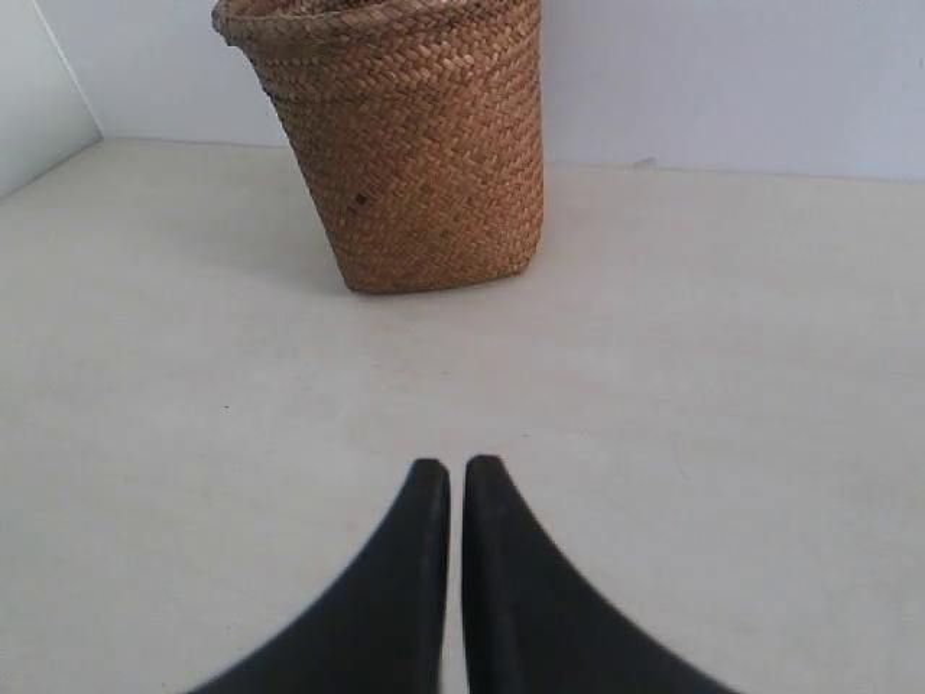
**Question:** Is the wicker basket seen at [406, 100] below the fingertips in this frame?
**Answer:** no

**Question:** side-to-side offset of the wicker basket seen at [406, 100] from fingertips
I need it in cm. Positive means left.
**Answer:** 3.1

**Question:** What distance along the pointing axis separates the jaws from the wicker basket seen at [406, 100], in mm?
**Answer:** 399

